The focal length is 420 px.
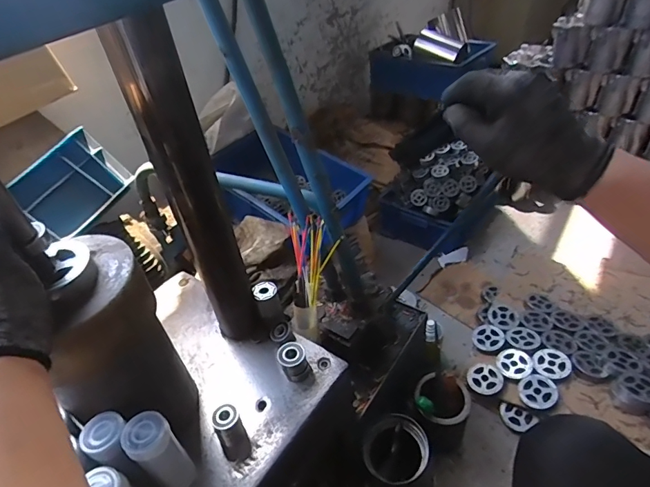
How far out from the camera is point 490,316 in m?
1.107

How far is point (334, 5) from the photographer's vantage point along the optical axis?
62.43 inches

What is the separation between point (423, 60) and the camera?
157.8 centimetres

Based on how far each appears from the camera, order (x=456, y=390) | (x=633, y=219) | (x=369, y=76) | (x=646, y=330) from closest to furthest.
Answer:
(x=633, y=219) < (x=456, y=390) < (x=646, y=330) < (x=369, y=76)

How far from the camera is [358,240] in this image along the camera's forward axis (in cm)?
121.8

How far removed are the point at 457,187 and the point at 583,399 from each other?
2.149 feet

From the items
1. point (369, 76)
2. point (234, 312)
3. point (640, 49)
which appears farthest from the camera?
point (369, 76)

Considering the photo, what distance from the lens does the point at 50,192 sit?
0.642 metres

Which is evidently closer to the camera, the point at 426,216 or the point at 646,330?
the point at 646,330

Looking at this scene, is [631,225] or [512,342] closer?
[631,225]

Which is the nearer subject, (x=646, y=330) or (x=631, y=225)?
(x=631, y=225)

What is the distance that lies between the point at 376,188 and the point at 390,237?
0.224 metres

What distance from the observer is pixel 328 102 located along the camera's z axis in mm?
1689

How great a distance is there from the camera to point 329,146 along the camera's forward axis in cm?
171.2

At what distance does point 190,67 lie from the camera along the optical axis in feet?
4.078

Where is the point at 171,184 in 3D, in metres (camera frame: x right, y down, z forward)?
(-0.175, -0.067, 0.474)

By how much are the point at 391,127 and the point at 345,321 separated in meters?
1.056

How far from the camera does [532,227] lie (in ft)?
4.664

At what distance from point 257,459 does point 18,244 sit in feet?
1.172

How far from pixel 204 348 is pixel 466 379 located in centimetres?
64.8

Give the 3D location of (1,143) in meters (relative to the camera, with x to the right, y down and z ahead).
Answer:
(-0.508, -0.157, 0.653)

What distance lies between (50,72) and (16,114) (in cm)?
8.4

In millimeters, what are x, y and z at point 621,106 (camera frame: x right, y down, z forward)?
(1034, -478, 1451)
